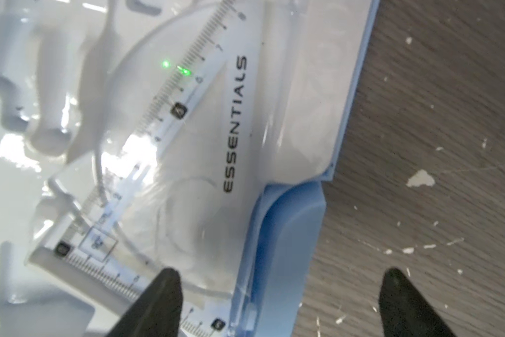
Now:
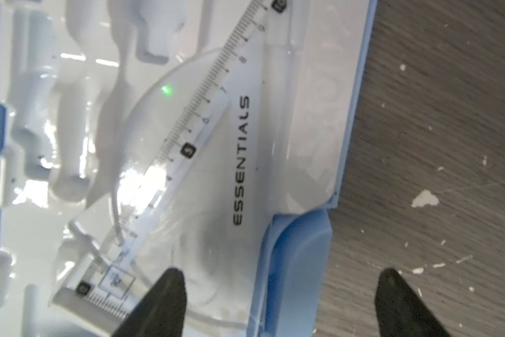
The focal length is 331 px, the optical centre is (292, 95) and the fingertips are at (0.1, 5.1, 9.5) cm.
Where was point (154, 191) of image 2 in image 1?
[140, 151]
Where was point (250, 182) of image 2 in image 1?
[243, 148]
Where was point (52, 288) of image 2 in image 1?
[29, 247]
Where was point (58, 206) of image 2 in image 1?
[36, 159]
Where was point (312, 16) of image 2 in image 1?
out of view
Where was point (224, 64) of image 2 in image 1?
[222, 19]
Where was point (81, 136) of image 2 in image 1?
[63, 87]
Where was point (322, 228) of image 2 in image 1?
[315, 201]
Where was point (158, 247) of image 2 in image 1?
[143, 211]
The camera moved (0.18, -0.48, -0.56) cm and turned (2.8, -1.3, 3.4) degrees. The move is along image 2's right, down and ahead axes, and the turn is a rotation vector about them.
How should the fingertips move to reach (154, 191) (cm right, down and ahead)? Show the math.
Same point in image 1: (140, 151)
Lens distortion: small, but non-square pixels can throw off triangulation
Depth ≈ 9.5 cm
Right of the camera ≈ -4.0 cm
Down from the camera ≈ 2.6 cm
Offset = (right, down, depth) - fingertips = (-4.0, 2.6, 9.5) - (0.1, 5.1, 9.5) = (-4.1, -2.5, 0.0) cm
Would the fingertips close on that exact spot? no
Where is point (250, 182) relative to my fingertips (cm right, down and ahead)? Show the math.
Same point in image 1: (243, 148)
Lens distortion: small, but non-square pixels can throw off triangulation
Depth ≈ 9.7 cm
Right of the camera ≈ -1.2 cm
Down from the camera ≈ 2.4 cm
Offset = (right, down, depth) - fingertips = (-1.2, 2.4, 9.7) - (0.1, 5.1, 9.5) = (-1.3, -2.7, 0.2) cm
Would the fingertips close on that exact spot? no
